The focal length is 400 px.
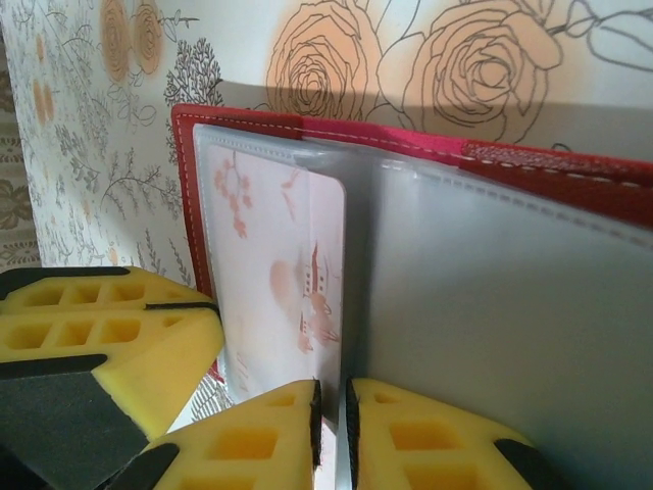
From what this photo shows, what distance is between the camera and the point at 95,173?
0.252 meters

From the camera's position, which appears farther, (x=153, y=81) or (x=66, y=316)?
(x=153, y=81)

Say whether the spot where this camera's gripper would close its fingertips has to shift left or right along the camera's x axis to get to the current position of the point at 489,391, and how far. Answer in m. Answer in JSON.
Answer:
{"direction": "right", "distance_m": 0.027}

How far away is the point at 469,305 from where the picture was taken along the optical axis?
0.071 meters

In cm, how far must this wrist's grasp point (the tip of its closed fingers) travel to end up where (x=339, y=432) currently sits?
0.9

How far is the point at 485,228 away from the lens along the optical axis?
0.066 meters

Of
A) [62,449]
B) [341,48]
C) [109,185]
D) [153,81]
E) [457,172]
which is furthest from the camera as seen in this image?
[109,185]

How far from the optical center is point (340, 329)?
86 mm

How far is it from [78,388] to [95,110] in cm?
18.5

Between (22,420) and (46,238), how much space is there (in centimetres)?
41.9

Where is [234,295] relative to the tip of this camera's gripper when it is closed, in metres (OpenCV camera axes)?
(-0.030, -0.020, 0.026)

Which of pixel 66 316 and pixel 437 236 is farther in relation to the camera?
pixel 66 316

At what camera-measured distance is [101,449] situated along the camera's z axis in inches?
4.52

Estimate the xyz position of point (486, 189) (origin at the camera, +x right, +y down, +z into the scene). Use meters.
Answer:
(0.026, -0.009, 0.065)

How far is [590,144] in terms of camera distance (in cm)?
5.8

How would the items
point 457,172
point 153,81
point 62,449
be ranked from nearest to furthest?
1. point 457,172
2. point 62,449
3. point 153,81

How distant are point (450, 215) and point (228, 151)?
0.192ft

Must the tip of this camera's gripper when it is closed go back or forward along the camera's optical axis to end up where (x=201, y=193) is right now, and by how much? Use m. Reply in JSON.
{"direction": "forward", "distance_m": 0.024}

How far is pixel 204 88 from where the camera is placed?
135 mm

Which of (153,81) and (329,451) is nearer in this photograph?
(329,451)

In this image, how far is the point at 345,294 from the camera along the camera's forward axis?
8.4 centimetres

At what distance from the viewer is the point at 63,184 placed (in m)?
0.326

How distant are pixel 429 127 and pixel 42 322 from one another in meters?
0.119

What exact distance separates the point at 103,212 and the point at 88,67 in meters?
0.086

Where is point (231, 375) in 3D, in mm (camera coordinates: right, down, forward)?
(-34, 45, 138)

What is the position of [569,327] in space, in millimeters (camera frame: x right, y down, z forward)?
(36, 12, 60)
